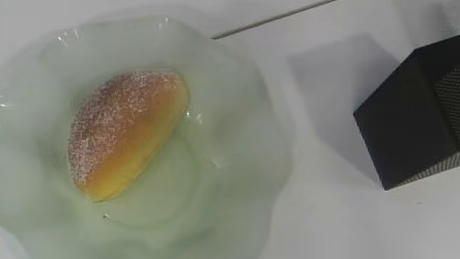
Please work out how wide the sugar-dusted golden bread roll is. Use centimeters. Roughly is fine. Digits only.
6
depth of the sugar-dusted golden bread roll
Use centimeters. Roughly is fine. Digits only.
36
What's the depth of the plate in this frame? Use centimeters. Roughly is fine. Digits only.
41
How long would the sugar-dusted golden bread roll be if I held it up to a ruler? Use centimeters. Roughly is fine. Digits only.
11
